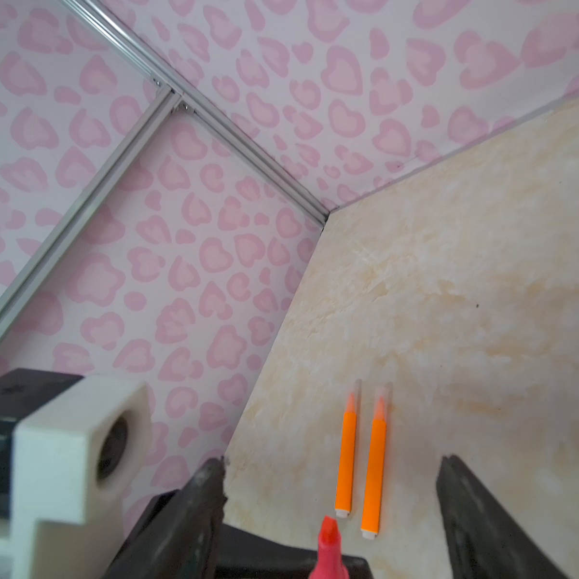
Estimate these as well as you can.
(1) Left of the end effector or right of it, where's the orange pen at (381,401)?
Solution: right
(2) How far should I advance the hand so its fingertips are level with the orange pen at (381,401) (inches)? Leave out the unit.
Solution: 8.3
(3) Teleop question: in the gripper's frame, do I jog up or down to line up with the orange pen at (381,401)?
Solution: down
